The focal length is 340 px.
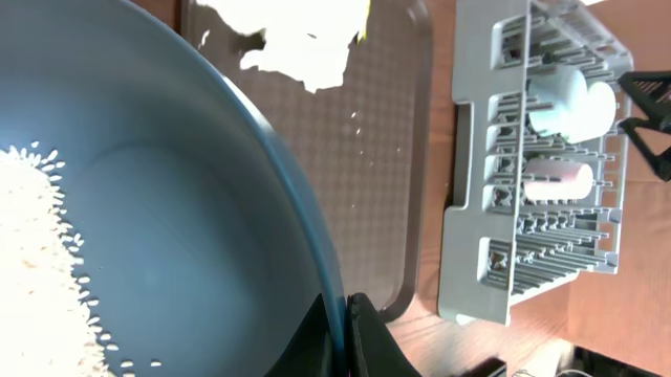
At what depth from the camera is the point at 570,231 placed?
0.695 m

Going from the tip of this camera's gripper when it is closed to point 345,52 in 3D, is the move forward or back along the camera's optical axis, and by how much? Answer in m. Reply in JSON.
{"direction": "forward", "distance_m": 0.243}

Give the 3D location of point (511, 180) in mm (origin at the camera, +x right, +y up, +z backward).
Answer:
(221, 12, -435)

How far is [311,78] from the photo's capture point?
0.333m

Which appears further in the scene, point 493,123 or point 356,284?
point 493,123

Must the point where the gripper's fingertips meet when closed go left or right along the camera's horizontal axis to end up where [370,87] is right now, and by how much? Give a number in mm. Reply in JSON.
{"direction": "right", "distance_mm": 38}

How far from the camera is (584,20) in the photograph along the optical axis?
53.6 cm

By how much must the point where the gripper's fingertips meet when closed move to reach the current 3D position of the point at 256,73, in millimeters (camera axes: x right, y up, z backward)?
(-74, 139, -214)

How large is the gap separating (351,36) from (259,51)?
97mm

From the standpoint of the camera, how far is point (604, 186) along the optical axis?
72.7 cm

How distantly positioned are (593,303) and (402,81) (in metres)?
0.784

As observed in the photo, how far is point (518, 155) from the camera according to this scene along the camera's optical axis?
425 mm

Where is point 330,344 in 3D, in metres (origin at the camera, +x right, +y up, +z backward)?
(-0.002, -0.031, -0.068)

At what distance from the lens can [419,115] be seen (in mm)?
447

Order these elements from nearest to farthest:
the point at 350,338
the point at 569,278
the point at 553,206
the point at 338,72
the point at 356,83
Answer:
the point at 350,338 < the point at 338,72 < the point at 356,83 < the point at 553,206 < the point at 569,278

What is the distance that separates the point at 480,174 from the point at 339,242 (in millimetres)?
221

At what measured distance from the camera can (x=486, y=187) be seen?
0.454 m

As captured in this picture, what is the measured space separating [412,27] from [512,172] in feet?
0.732

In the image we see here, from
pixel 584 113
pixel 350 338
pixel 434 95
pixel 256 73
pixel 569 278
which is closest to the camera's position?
pixel 350 338

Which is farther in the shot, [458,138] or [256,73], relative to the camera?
[458,138]

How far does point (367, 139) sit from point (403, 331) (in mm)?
265

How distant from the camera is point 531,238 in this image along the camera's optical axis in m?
0.611

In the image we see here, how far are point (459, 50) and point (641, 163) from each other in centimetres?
57.6

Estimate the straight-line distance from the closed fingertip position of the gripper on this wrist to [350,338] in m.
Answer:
0.025

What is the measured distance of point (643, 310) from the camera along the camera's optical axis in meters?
0.749

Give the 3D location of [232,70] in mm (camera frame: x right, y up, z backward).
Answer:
(-93, 104, -296)

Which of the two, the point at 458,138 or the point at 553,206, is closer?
the point at 458,138
